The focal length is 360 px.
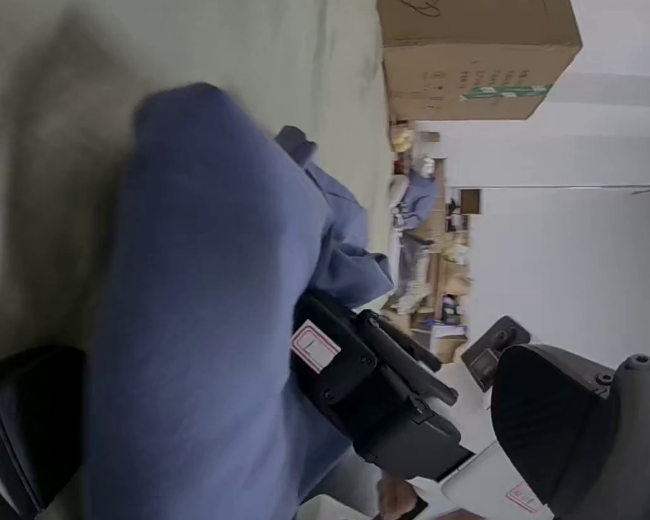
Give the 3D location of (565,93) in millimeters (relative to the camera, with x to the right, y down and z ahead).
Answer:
(1646, -1002, 1882)

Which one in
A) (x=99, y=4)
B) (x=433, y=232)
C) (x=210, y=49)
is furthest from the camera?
(x=433, y=232)

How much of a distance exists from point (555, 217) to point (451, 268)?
1.146m

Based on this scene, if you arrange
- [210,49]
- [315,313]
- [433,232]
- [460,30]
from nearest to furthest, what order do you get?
[210,49] → [315,313] → [460,30] → [433,232]

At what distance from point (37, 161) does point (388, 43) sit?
0.805 metres

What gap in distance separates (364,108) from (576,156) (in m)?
3.224

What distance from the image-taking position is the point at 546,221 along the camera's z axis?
2832 mm

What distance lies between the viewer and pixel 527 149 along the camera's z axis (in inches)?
109.69

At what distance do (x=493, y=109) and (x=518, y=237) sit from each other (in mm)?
2228

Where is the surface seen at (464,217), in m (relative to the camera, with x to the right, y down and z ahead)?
(1.225, -0.329, 3.000)

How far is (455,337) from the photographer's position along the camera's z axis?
2.756 meters

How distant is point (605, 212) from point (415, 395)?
11.941ft

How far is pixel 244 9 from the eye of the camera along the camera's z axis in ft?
0.424

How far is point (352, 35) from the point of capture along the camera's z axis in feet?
1.205

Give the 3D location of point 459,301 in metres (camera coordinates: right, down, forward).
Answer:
(1.104, 0.373, 2.872)

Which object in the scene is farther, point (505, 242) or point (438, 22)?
point (505, 242)

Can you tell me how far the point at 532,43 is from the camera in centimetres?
60.5

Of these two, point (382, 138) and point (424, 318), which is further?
point (424, 318)

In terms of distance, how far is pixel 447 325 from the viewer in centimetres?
276.7

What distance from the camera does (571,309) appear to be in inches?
110.65

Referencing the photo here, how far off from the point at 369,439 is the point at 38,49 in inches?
6.41

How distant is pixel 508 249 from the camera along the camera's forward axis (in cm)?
291.8

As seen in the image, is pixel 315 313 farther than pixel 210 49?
Yes
